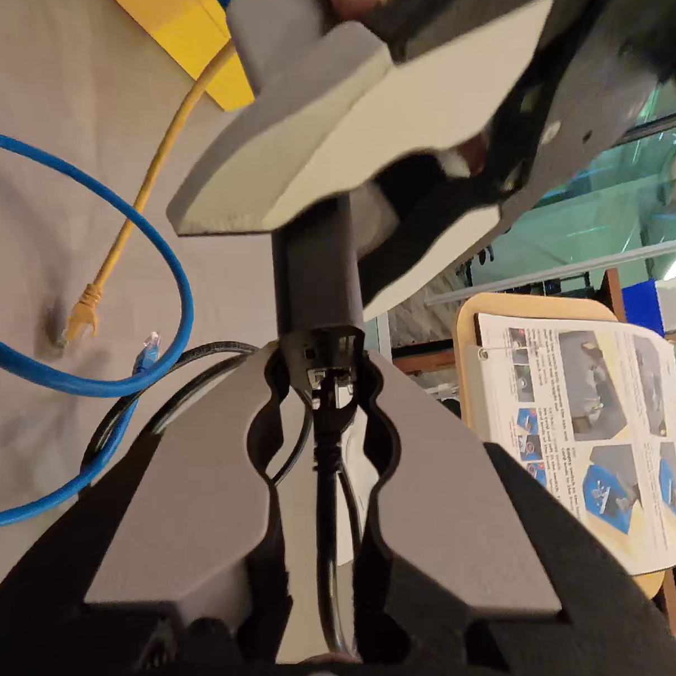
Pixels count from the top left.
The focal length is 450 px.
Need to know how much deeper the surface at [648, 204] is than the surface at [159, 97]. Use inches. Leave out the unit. 184.0
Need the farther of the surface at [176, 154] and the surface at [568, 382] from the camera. surface at [568, 382]
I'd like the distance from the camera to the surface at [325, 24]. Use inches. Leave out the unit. 4.5
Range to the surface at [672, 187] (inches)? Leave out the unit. 193.0
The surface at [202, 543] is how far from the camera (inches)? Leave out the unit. 2.6
